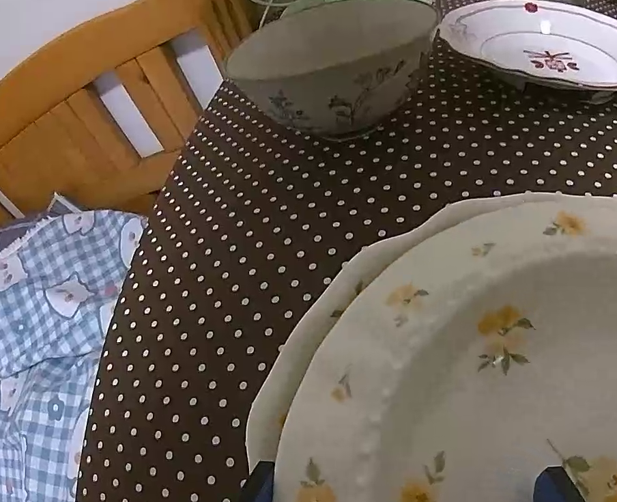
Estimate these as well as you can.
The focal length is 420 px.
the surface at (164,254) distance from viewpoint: 24.7 cm.
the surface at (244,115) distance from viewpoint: 32.7 cm.
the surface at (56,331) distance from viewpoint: 57.1 cm.
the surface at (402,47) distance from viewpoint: 18.6 cm.
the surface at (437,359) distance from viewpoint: 11.2 cm.
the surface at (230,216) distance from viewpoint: 24.5 cm.
